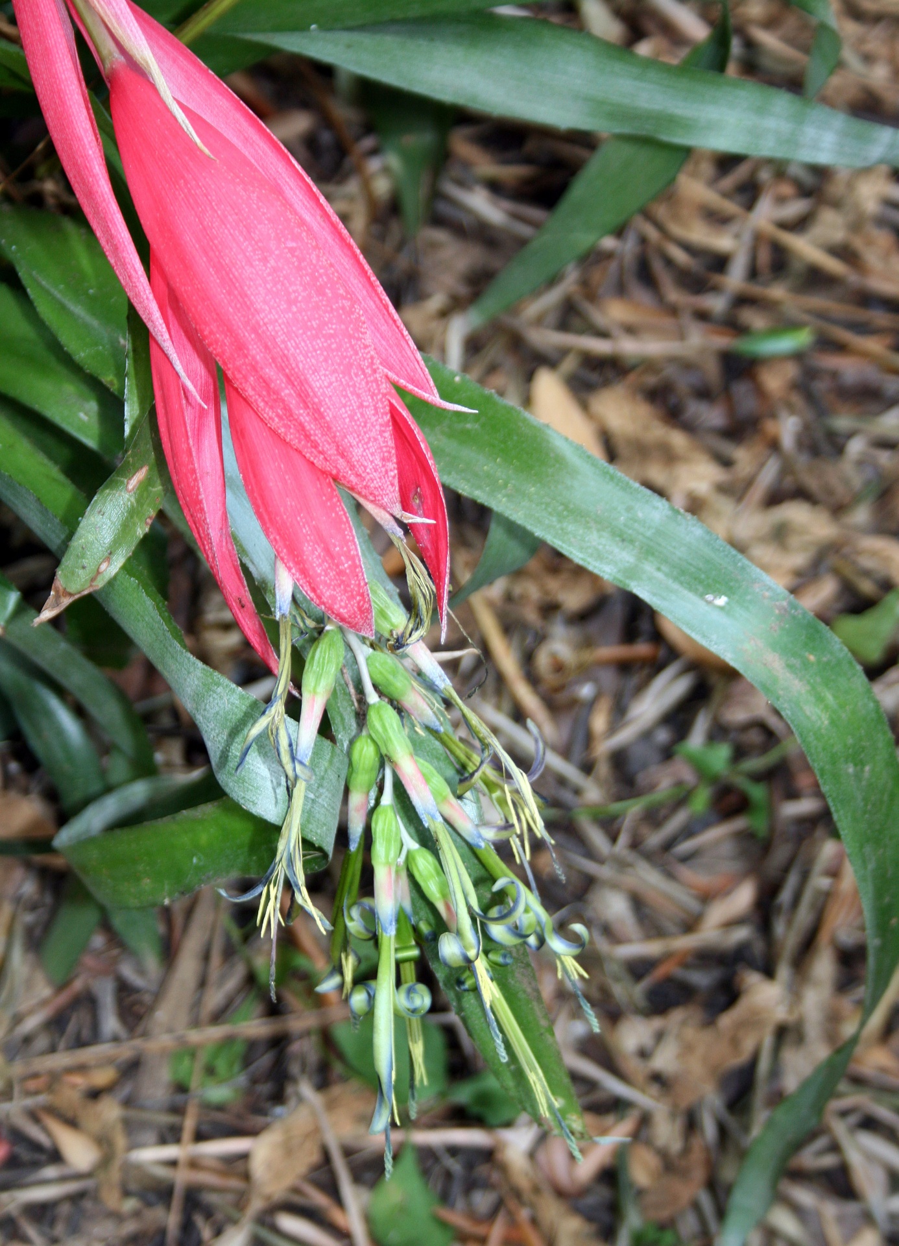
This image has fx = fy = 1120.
- Can you tell how far the broad green leaf seen at (599, 198) is from the camera, in millimetres? Number only.
= 269
- camera to the damaged leaf with brown tip seen at (109, 526) distance pls
Use millimetres. Number only.
= 179
- Is the point at (548, 701) nearer the camera than the drooping flower cluster seen at (419, 853), or is it the reverse?
= drooping flower cluster seen at (419, 853)
